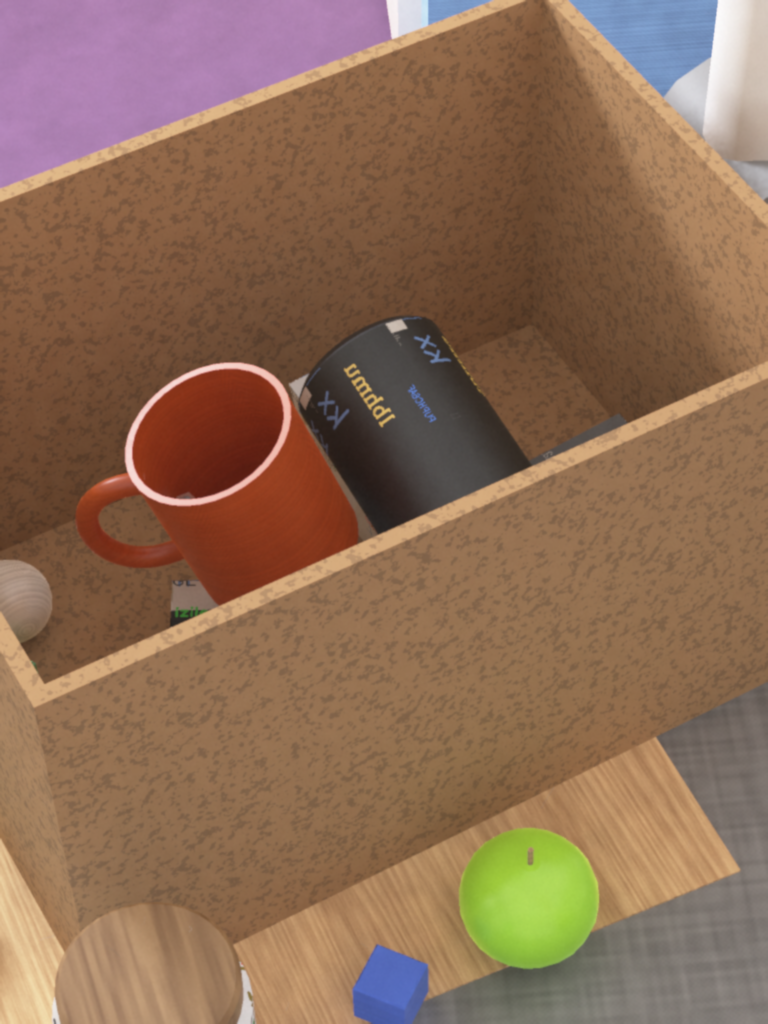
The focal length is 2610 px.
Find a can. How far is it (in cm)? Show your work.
Pixel: (405, 421)
Edges: (336, 467), (473, 379)
Apparent size = sqrt((473 - 336)^2 + (467 - 379)^2) = 163 px
True size ≈ 7.3 cm
Distance from the camera = focal length * true size / apparent size = 2610 * 7.3 / 163 = 116.9 cm
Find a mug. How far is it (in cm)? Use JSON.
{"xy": [211, 457], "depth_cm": 114.6}
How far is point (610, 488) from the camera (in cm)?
104.3
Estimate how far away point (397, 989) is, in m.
1.093
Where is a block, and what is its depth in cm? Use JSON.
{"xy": [390, 988], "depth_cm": 109.3}
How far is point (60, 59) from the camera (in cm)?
286.0
